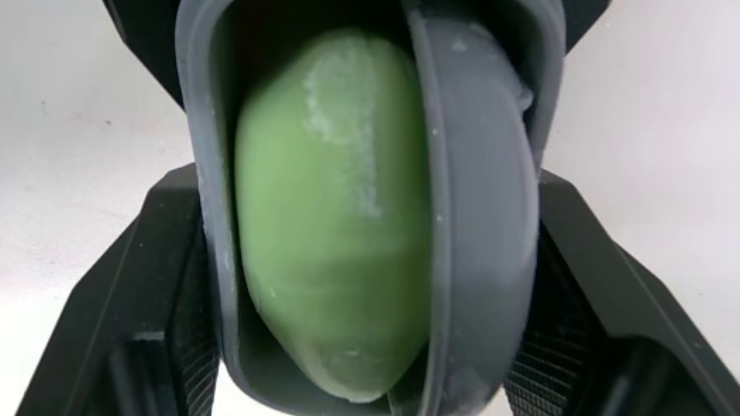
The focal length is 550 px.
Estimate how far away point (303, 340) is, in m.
0.06
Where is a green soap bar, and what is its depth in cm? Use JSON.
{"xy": [331, 141], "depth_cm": 5.4}
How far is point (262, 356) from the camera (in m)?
0.07
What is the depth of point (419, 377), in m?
0.07
